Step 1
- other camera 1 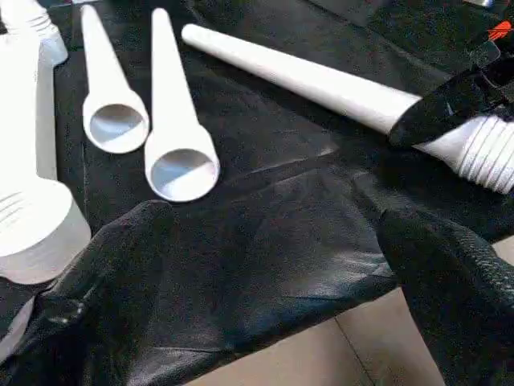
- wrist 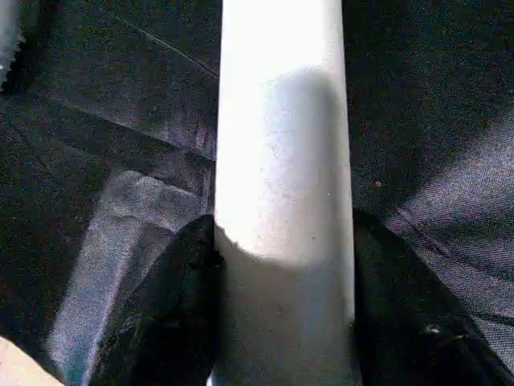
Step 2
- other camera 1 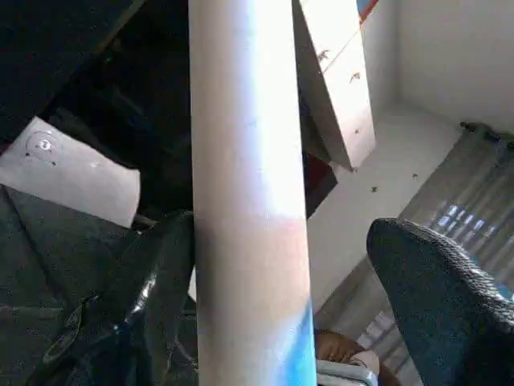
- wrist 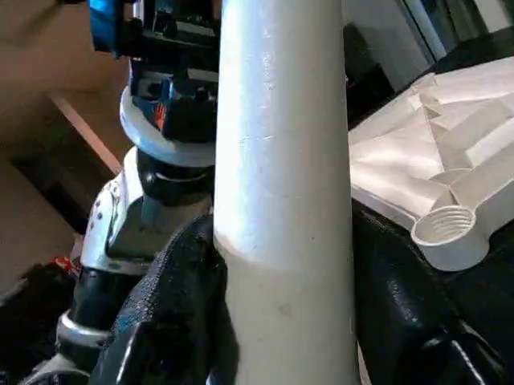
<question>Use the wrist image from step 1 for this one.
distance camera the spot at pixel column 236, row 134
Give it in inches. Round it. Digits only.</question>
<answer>4</answer>
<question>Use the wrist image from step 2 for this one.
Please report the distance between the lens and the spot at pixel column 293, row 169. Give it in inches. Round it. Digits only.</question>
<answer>3</answer>
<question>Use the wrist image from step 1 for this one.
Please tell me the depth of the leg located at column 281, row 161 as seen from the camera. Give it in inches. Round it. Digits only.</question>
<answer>3</answer>
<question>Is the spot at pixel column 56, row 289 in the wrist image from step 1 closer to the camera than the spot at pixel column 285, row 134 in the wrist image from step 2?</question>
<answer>no</answer>
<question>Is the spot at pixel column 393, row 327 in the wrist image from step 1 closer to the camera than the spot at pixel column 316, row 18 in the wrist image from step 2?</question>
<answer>yes</answer>
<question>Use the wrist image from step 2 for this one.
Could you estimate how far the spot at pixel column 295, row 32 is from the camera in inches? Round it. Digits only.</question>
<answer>4</answer>
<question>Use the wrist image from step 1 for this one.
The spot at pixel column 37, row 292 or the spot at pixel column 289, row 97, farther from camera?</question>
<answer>spot at pixel column 37, row 292</answer>
